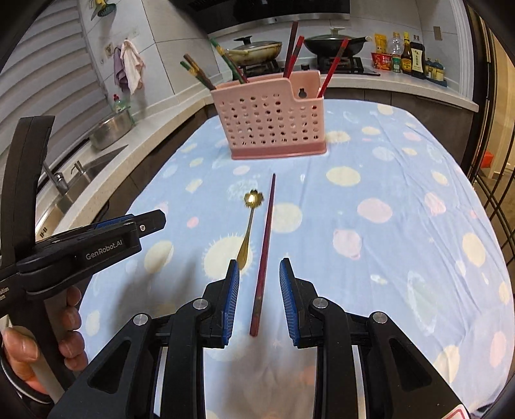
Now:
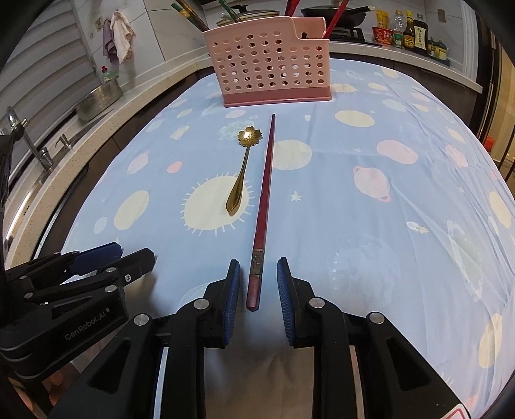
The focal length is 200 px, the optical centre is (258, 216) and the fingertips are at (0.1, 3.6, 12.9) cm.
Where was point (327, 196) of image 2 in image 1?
[310, 257]
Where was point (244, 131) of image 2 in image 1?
[249, 194]
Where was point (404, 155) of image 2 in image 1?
[380, 213]
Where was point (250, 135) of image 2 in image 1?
[254, 199]
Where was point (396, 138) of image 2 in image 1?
[376, 195]
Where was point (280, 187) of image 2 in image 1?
[276, 248]
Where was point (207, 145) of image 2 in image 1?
[219, 204]
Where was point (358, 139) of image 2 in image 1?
[342, 200]
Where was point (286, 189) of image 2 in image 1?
[280, 250]
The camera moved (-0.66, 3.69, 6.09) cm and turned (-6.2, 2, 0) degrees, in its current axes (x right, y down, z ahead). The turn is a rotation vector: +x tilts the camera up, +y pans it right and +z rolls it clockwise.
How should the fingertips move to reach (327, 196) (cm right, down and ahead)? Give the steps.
Match in image 1: (310, 257)
Lens distortion: small
Without the rotation = (310, 257) rotated by (6.2, -2, 0) degrees = (302, 235)
Parallax in y = 235 - 196 = 39 px
Pixels from centre = 235 - 216 = 19 px
Depth = (focal length * move down - pixels from centre * move ahead) / parallax = (200 * 3.69 - 19 * 6.09) / 39 = (738 - 115.71) / 39 = 622.29 / 39 = 16.0 cm
Right of the camera: about 5.7 cm
Down from the camera: about -1.6 cm
From the fingertips = (right, down, depth) - fingertips = (5.7, -1.6, 16.0) - (0.1, 3.6, 12.9) = (5.6, -5.2, 3.1) cm
Between the fingers? no
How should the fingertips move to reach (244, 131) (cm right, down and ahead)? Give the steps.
Match in image 1: (249, 194)
Lens distortion: too large to triangulate
Depth: about 21.4 cm
Right of the camera: about -1.7 cm
Down from the camera: about -9.7 cm
From the fingertips = (right, down, depth) - fingertips = (-1.7, -9.7, 21.4) - (0.1, 3.6, 12.9) = (-1.8, -13.3, 8.5) cm
Between the fingers? no
